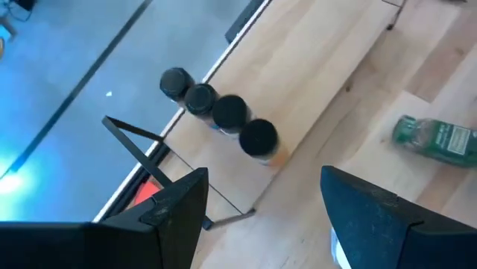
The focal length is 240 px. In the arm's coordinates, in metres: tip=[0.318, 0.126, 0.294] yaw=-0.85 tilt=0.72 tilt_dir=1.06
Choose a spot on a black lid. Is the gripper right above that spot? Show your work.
Black lid: at (258, 134)
Going straight down, the gripper lands at: (300, 206)
Offset right in the image ≈ -0.031 m
Offset up in the image ≈ 0.070 m
Image right, in the arm's axes = (cos(yaw), sin(yaw)) = (cos(-0.85), sin(-0.85)) = (0.660, -0.751)
Image up, in the arm's axes = (-sin(yaw), cos(yaw)) = (0.751, 0.660)
Move = offset right × image right + offset up × image up = -0.031 × (0.660, -0.751) + 0.070 × (0.751, 0.660) = (0.032, 0.069) m
Target = tip + move = (0.318, 0.126) + (0.032, 0.069) = (0.350, 0.195) m
Length of the move = √(0.032² + 0.069²) = 0.076 m
Lined up (within 0.02 m)? 0.076 ≥ 0.02, so no
